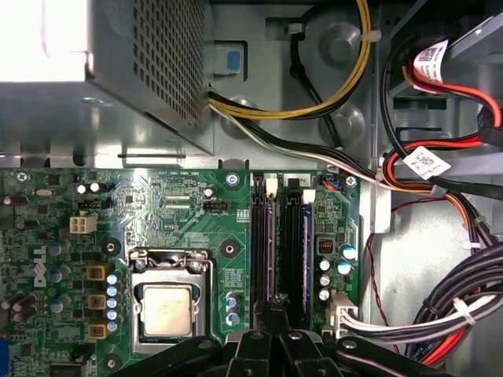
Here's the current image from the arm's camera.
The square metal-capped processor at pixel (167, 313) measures 3.1cm across.
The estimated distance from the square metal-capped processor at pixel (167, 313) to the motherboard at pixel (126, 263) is 4.0cm.
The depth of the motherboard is 19.4cm.
